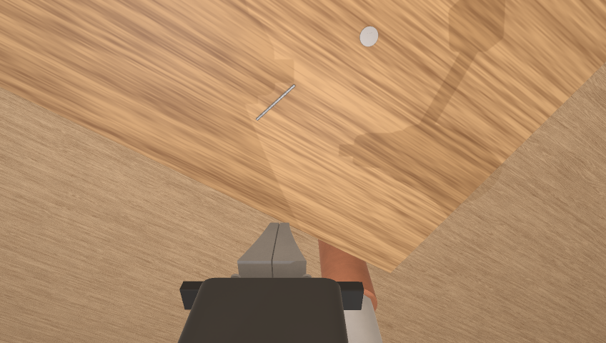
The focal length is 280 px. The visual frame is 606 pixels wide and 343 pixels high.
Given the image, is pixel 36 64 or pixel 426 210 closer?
pixel 36 64

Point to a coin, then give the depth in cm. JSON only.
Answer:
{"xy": [369, 36], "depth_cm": 30.4}

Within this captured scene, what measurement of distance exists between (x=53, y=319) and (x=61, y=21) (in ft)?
6.417

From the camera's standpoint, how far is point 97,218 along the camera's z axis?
125.8cm

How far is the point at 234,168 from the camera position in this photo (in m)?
0.375

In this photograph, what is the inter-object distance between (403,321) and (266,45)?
1746 mm

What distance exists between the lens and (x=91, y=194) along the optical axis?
1.203 meters

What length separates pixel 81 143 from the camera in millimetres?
1099

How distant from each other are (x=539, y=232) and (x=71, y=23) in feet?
5.794

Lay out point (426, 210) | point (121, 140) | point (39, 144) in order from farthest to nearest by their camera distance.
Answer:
point (39, 144) > point (426, 210) > point (121, 140)

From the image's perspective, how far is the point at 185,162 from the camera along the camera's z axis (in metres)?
0.371

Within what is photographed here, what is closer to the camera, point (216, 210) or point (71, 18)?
point (71, 18)

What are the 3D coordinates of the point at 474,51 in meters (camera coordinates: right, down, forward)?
(0.192, -0.134, 0.314)

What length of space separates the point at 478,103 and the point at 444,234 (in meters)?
1.149

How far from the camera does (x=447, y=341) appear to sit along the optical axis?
170.1 centimetres

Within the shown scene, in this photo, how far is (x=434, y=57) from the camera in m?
0.316

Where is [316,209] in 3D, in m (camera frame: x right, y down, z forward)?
(0.020, 0.054, 0.407)

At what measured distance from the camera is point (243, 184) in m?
0.386
